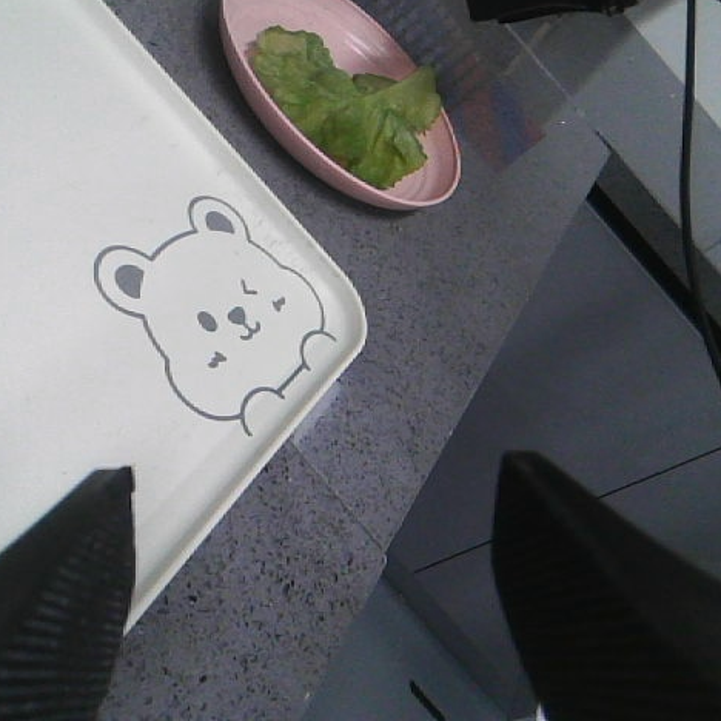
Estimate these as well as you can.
How far to the left or right of where the gripper is pointing is the lettuce at 344,107?
a: 2.8 centimetres to the left
b: 2.8 centimetres to the right
Answer: b
In the direction the gripper is pointing, how far off is the lettuce at 344,107?
a: 85.1 centimetres
b: 39.4 centimetres
Answer: b
